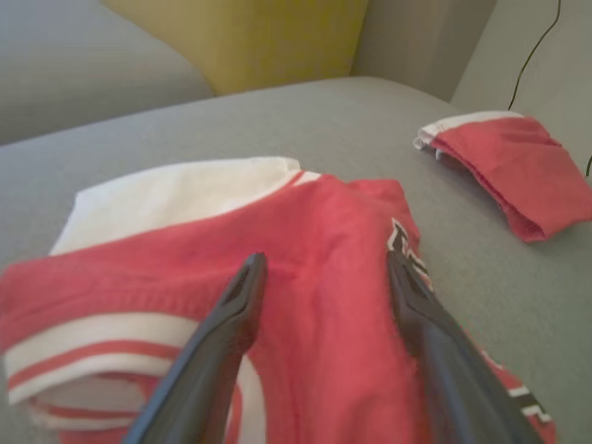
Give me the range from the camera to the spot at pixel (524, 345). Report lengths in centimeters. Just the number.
17.3
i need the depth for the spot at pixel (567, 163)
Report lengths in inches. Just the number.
10.9
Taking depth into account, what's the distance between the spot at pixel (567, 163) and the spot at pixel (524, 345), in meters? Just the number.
0.217
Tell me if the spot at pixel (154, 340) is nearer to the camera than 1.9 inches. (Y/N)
N
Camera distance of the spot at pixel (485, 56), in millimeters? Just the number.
702
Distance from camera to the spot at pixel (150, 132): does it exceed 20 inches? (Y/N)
N
